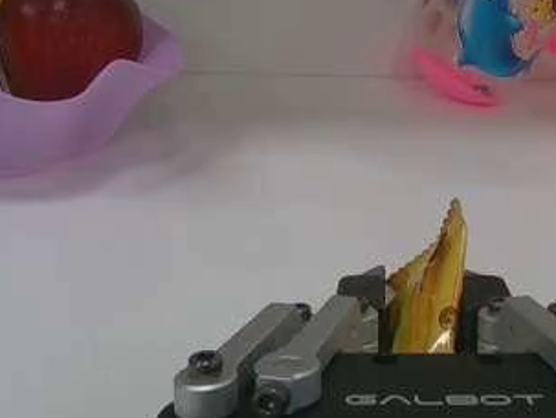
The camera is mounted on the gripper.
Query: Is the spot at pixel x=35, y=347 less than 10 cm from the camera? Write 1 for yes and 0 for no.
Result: 0
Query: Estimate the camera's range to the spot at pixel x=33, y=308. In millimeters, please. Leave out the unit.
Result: 281
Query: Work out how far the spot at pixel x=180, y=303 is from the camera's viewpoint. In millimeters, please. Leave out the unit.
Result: 288
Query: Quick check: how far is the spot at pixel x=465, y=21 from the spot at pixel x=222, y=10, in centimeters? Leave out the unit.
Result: 18.9
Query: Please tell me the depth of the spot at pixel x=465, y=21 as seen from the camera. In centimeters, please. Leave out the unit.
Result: 53.1
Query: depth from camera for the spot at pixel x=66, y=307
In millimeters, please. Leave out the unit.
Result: 283
